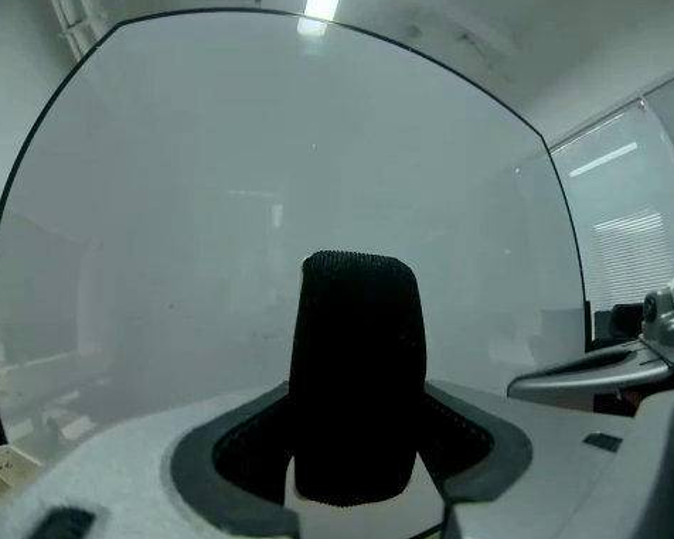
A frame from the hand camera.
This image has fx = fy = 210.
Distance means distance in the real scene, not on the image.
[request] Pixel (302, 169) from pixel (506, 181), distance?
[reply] 14.2in
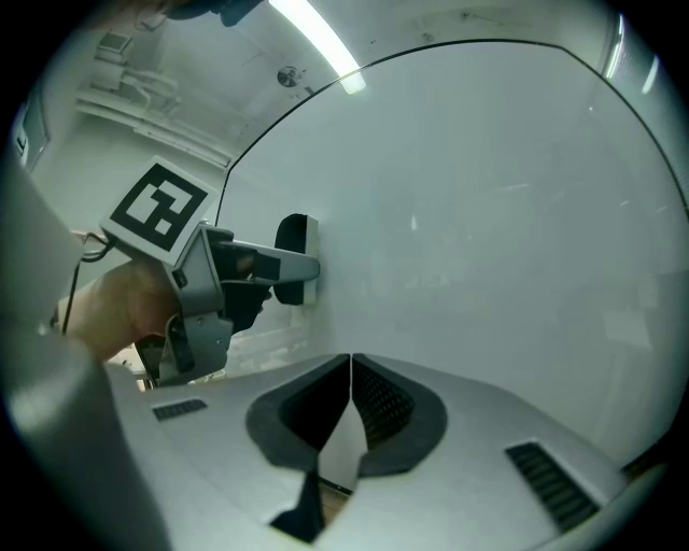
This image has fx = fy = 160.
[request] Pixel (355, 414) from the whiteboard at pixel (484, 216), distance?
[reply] 10.1in
